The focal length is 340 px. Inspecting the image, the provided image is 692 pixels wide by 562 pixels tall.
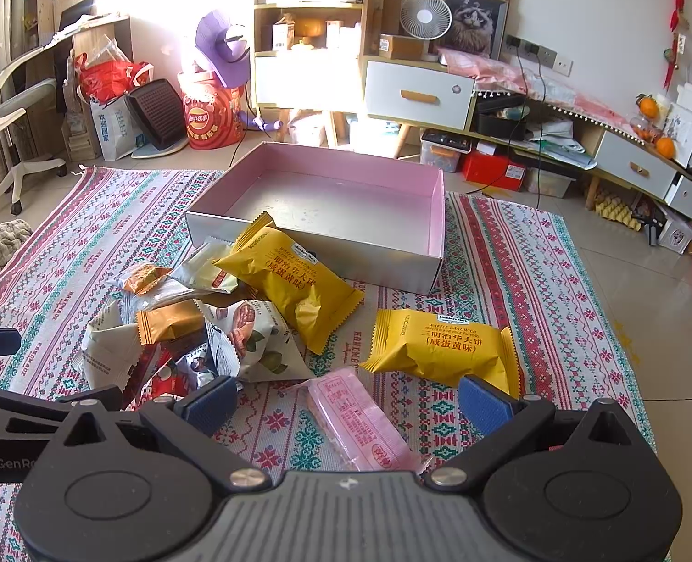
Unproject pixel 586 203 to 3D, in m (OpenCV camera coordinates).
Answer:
(1.051, -0.355, 1.201)

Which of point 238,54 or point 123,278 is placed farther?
point 238,54

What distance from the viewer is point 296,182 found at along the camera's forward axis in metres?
0.451

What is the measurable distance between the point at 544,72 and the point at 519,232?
3.600 ft

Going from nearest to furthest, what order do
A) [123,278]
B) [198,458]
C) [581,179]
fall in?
[198,458]
[123,278]
[581,179]

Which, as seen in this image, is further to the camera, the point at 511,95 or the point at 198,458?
the point at 511,95

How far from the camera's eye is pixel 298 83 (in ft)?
3.470

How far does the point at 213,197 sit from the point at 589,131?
4.455 feet

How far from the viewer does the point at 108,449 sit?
5.2 centimetres

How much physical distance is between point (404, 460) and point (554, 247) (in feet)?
1.203

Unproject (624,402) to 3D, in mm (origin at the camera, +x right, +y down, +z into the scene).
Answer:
(265, 111, 228)

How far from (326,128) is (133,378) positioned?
3.908ft

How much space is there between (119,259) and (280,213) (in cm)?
20.0

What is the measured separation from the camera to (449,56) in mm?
961

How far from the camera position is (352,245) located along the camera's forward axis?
0.294 m

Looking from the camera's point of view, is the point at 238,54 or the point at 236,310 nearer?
the point at 236,310

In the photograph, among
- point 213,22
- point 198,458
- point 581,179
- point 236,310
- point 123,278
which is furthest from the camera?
point 581,179

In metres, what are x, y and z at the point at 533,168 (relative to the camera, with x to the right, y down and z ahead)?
(0.725, -0.445, 1.132)

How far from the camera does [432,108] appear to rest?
3.451ft

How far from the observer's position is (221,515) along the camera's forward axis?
43 mm

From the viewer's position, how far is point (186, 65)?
3.599ft

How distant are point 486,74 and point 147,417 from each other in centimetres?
124.5

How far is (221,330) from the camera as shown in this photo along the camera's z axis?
213 millimetres
